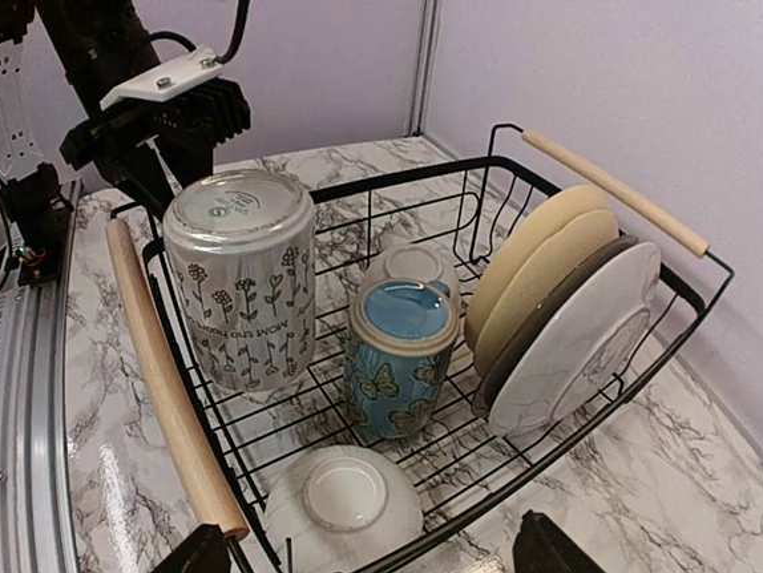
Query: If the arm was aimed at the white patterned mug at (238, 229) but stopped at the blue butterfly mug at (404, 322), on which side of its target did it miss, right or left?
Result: right
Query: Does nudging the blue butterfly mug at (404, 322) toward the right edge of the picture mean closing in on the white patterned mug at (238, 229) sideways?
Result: no
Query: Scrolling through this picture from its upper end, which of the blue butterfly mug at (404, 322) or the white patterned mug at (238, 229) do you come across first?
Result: the white patterned mug
